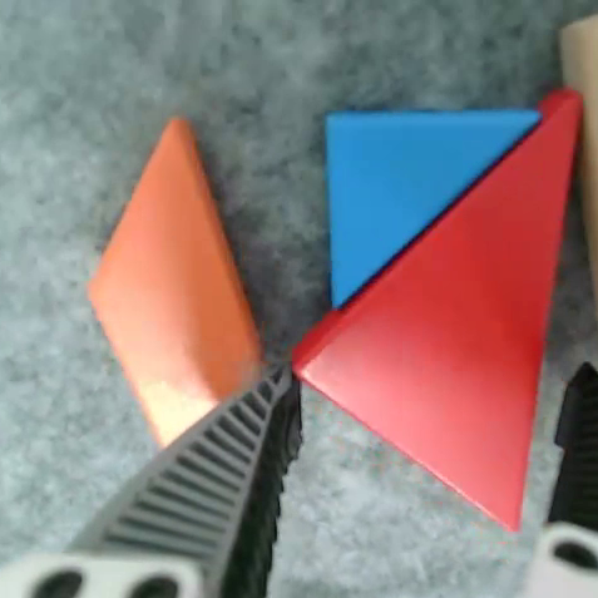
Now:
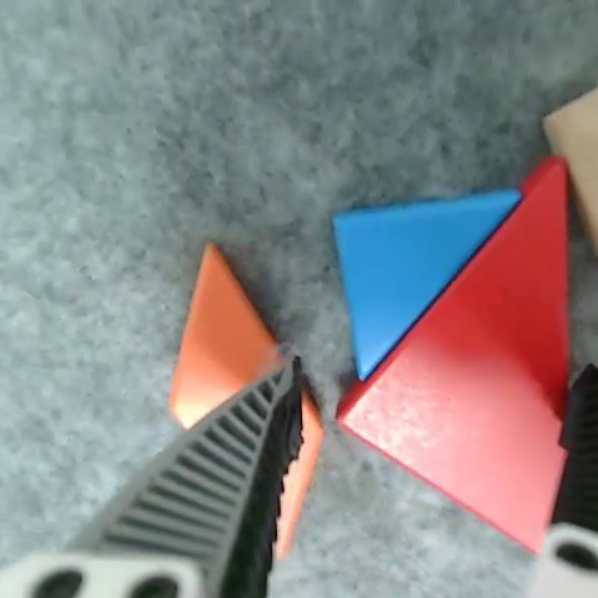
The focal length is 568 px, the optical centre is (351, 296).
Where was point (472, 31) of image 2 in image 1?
out of view
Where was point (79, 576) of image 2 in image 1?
on the gripper
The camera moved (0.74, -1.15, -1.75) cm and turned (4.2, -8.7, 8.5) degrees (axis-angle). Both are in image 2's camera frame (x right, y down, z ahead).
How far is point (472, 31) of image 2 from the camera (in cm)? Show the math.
Match in image 1: out of view, so can't triangulate
Depth ~ 11.9 cm
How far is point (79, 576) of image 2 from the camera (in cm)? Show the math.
Match in image 1: it moves with the camera, so can't triangulate
Depth ~ 7.2 cm
